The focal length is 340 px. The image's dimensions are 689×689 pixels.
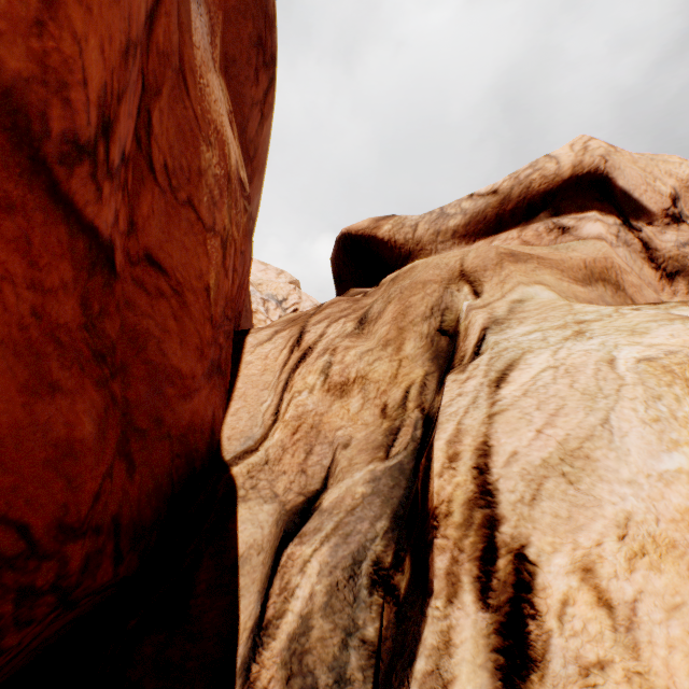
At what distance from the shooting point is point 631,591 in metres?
1.83

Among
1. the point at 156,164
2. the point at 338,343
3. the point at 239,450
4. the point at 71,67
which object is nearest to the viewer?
the point at 71,67

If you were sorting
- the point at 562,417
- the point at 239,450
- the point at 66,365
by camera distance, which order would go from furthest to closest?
the point at 239,450
the point at 562,417
the point at 66,365

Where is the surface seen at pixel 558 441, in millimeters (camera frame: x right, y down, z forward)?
(1499, 683, 2416)

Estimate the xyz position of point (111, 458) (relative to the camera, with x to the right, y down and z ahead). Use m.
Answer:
(-2.06, 1.00, 3.04)

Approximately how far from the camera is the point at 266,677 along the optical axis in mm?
3166

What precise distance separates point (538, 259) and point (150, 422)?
6.16 m

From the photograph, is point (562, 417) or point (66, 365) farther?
point (562, 417)

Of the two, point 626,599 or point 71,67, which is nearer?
point 71,67

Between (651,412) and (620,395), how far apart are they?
211 mm

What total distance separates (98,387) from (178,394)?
124 centimetres

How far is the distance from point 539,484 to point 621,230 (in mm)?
7018

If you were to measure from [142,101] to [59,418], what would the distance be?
2532 mm

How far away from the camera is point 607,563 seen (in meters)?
1.90

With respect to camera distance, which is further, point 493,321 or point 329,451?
point 329,451

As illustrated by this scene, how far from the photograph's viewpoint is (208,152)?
4.16 metres

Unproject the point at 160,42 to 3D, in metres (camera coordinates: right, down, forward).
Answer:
(-1.56, -2.56, 2.92)

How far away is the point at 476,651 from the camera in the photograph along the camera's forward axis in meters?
2.01

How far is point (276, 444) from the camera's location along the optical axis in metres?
5.13

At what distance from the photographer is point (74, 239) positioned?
82.9 inches

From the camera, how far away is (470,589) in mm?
2211

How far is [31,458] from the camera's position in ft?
7.34

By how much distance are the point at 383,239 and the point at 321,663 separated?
7.45 meters
